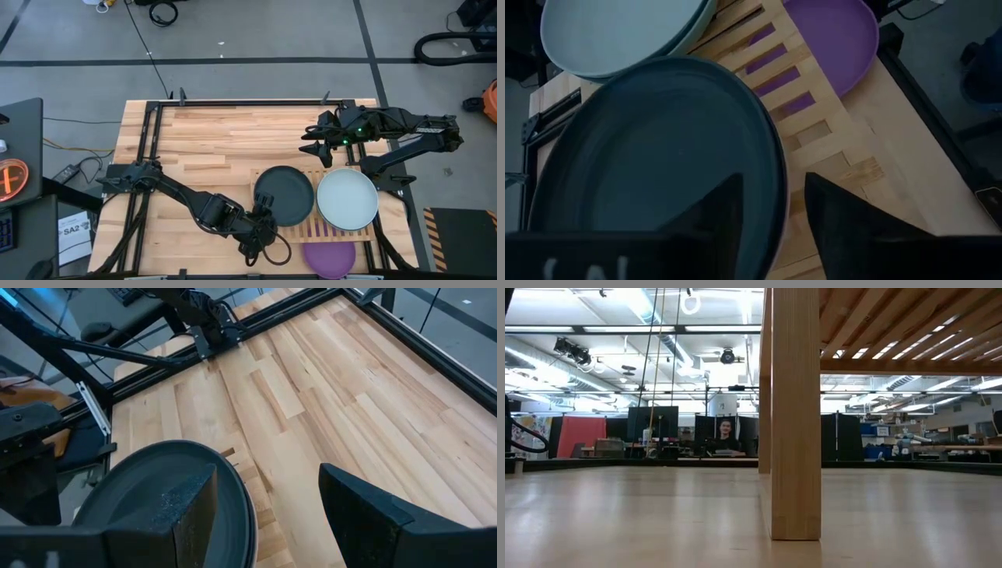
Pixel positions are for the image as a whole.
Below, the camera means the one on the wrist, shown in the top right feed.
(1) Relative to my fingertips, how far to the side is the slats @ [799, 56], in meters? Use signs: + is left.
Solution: -0.025
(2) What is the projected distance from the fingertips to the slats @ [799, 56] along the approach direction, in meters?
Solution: 0.122
